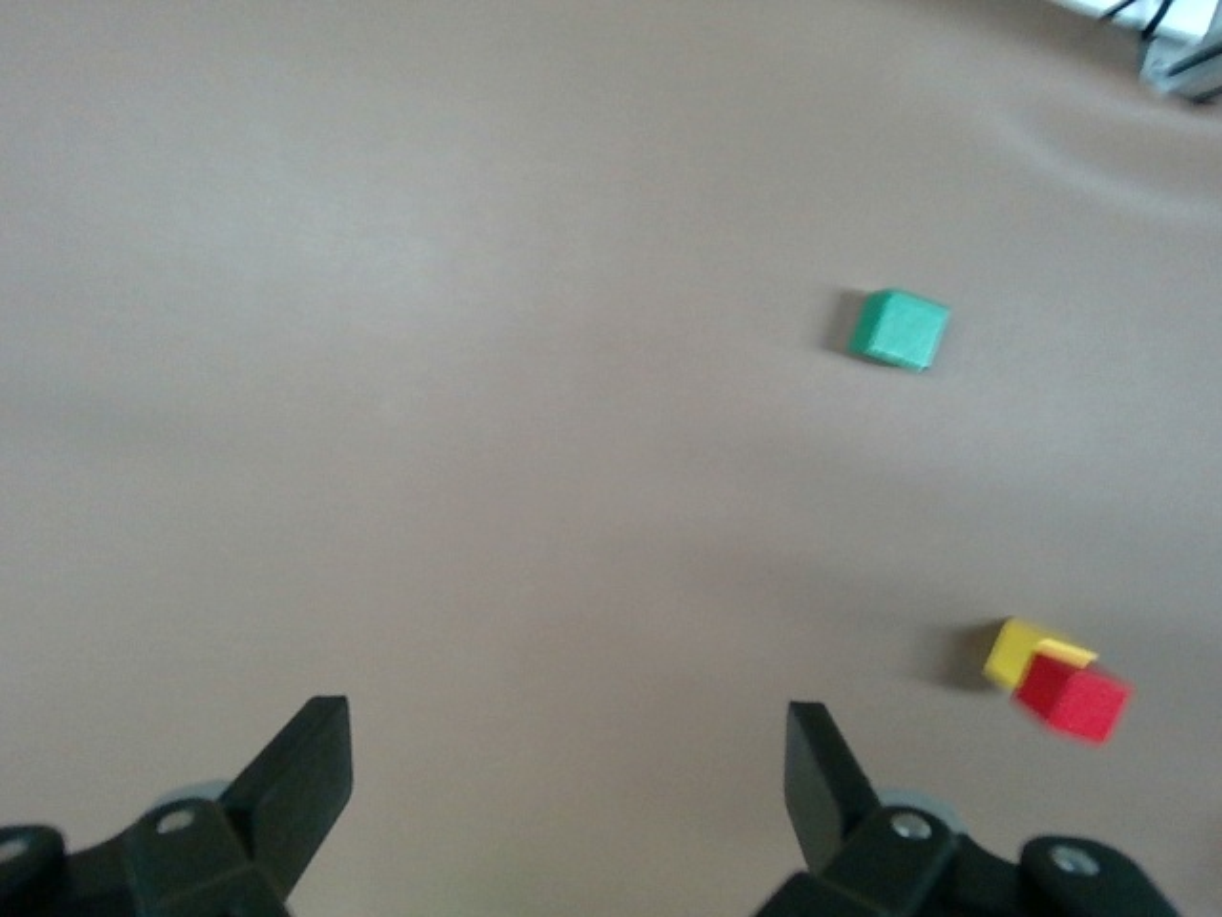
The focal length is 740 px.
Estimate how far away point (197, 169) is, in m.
0.573
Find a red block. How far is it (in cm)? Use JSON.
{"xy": [1079, 702], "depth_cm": 54.8}
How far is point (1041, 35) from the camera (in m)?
0.568
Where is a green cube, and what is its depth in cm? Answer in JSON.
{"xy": [902, 325], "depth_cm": 55.5}
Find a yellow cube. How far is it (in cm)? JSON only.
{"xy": [1020, 639], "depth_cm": 62.4}
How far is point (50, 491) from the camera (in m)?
0.611
